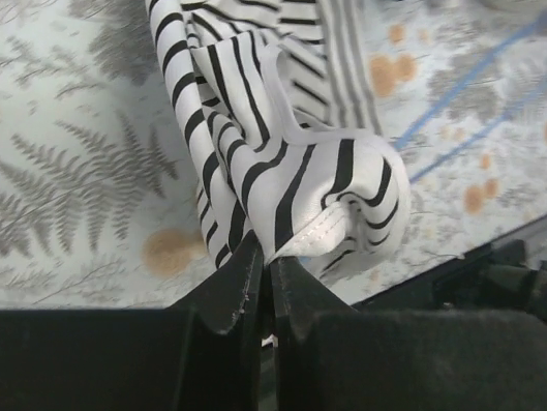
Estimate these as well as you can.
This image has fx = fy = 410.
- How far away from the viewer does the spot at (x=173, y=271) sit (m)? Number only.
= 0.338
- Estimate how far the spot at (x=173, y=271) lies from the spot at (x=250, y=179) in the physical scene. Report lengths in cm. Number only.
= 19.5
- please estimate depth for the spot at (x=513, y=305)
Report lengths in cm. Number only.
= 49.6
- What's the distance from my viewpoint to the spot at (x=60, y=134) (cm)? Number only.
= 28.8
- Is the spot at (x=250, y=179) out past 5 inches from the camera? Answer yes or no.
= Yes.
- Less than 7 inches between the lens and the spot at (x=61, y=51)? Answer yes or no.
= No.
